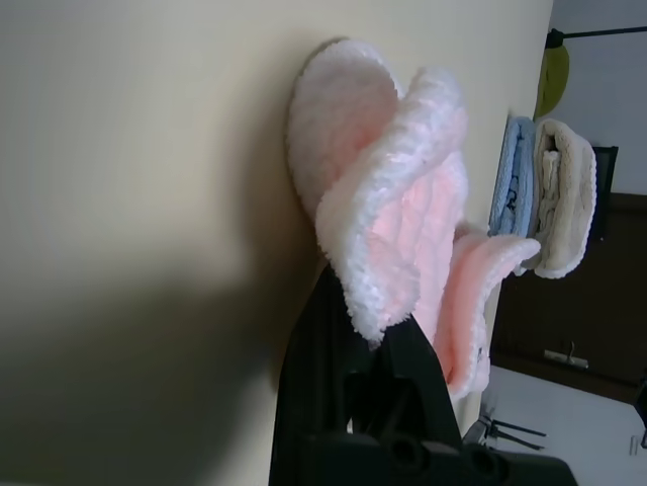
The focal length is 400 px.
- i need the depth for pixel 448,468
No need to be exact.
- around 6 cm
